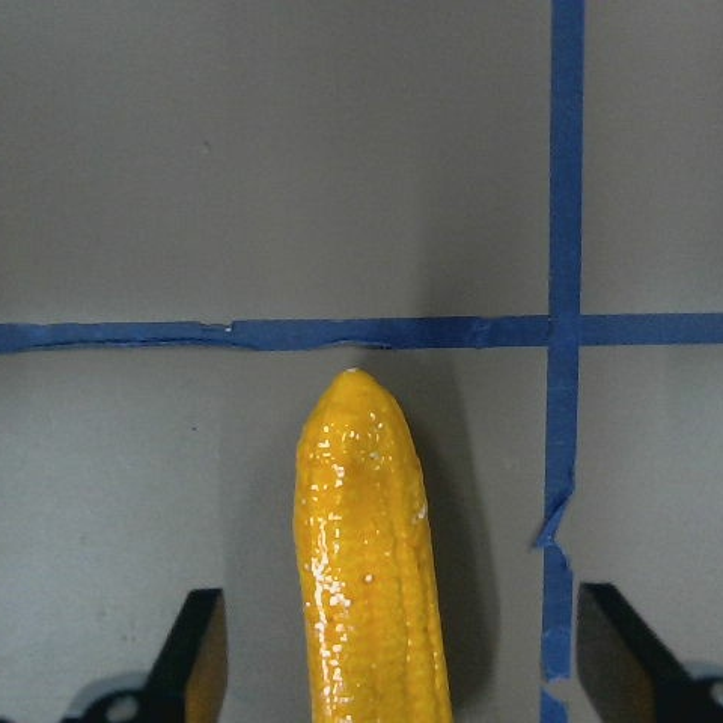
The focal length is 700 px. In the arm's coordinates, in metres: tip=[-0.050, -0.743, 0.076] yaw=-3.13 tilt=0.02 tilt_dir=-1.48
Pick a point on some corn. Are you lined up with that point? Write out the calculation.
Corn: pixel (372, 558)
Going straight down, the gripper lands at: (390, 561)
Gap right in the image ≈ -0.005 m
Gap up in the image ≈ 0.001 m
Image right, in the arm's axes = (cos(yaw), sin(yaw)) = (cos(-3.13), sin(-3.13)) = (-1.000, -0.012)
Image up, in the arm's axes = (-sin(yaw), cos(yaw)) = (0.012, -1.000)
Move = gap right * image right + gap up * image up = -0.005 * (-1.000, -0.012) + 0.001 * (0.012, -1.000) = (0.005, -0.001) m
New position = tip + move = (-0.050, -0.743) + (0.005, -0.001) = (-0.045, -0.744) m
Length of the move = sqrt(0.005^2 + (-0.001)^2) = 0.005 m
Lined up (within 0.02 m)? 0.005 < 0.02, so yes
